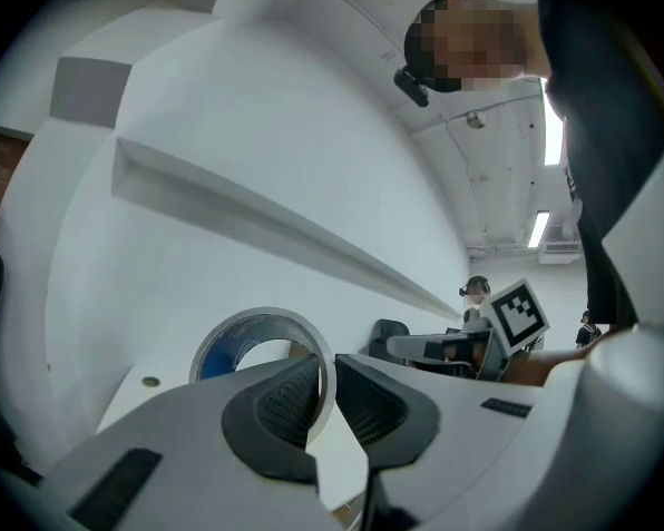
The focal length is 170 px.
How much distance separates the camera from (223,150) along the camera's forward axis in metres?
0.497

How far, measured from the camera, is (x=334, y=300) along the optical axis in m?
0.994

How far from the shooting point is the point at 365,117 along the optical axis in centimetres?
110.3

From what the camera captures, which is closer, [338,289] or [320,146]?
[320,146]

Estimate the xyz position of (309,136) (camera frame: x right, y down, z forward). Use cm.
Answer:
(-11.4, -67.8, 75.5)

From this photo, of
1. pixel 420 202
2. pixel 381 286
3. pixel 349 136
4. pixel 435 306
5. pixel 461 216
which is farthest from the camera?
pixel 461 216

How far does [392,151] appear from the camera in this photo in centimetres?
130.2

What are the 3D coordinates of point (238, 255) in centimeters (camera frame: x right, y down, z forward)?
(-40.1, -4.6, 66.7)

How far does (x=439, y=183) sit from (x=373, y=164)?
157.4cm

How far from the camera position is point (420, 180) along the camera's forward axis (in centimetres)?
164.2

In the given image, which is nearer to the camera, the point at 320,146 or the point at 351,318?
the point at 320,146

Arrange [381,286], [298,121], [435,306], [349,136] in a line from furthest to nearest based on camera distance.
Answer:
1. [435,306]
2. [381,286]
3. [349,136]
4. [298,121]

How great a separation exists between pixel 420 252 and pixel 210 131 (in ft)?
5.589

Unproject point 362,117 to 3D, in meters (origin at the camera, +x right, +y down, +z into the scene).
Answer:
(0.248, -1.168, 1.075)

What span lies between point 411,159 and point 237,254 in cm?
188.2

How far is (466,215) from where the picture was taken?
2.358m

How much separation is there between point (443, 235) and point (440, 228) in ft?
0.432

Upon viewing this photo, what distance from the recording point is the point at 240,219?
673 mm

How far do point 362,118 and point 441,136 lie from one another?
1083 mm

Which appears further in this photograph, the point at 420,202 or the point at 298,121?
the point at 420,202

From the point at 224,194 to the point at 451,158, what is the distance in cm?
238.8

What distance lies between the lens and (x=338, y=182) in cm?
87.0

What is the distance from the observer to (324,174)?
81.2cm
